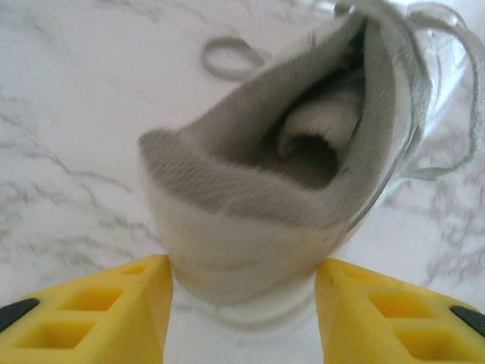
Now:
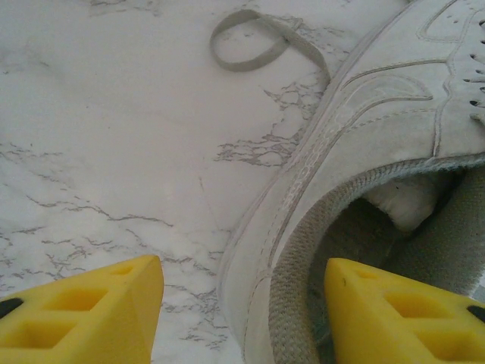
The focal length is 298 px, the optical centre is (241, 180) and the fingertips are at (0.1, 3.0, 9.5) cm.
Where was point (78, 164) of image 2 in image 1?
[46, 115]
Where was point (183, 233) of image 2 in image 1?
[140, 199]
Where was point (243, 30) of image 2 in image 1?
[228, 53]
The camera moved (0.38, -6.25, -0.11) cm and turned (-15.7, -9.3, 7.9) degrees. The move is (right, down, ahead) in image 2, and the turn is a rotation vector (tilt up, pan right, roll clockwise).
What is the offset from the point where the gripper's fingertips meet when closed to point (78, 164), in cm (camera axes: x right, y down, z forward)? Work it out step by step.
Same point in image 1: (46, 115)
Lens distortion: small
Corrected for the turn = (46, 115) rotated by (15.7, 9.3, -7.9) degrees = (84, 58)
Shift in y = 58 - 164 = -106 px
Pixels from centre = 58 - 180 = -122 px
Depth = (focal length * move down - pixels from centre * move ahead) / shift = (298 * (-6.25) - (-122) * (-0.11)) / (-106) = (-1862.5 - 13.42) / (-106) = -1875.92 / (-106) = 17.7 cm
Right of the camera = (x - centre x) * depth / focal length = (78 - 241) * 17.7 / 298 = -9.7 cm
Down from the camera = (y - centre y) * depth / focal length = (164 - 180) * 17.7 / 298 = -1.0 cm
From the fingertips = (right, down, depth) - fingertips = (-9.7, -1.0, 17.7) - (0.1, 3.0, 9.5) = (-9.8, -4.0, 8.2) cm
Is that point where the fingertips would close? no
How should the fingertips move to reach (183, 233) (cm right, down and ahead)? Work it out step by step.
Same point in image 1: (140, 199)
Lens distortion: small
Corrected for the turn = (140, 199) rotated by (15.7, 9.3, -7.9) degrees = (188, 128)
Shift in y = 128 - 233 = -105 px
Pixels from centre = 128 - 180 = -52 px
Depth = (focal length * move down - pixels from centre * move ahead) / shift = (298 * (-6.25) - (-52) * (-0.11)) / (-105) = (-1862.5 - 5.72) / (-105) = -1868.22 / (-105) = 17.8 cm
Right of the camera = (x - centre x) * depth / focal length = (183 - 241) * 17.8 / 298 = -3.5 cm
Down from the camera = (y - centre y) * depth / focal length = (233 - 180) * 17.8 / 298 = 3.2 cm
From the fingertips = (right, down, depth) - fingertips = (-3.5, 3.2, 17.8) - (0.1, 3.0, 9.5) = (-3.6, 0.2, 8.3) cm
Is that point where the fingertips would close? no
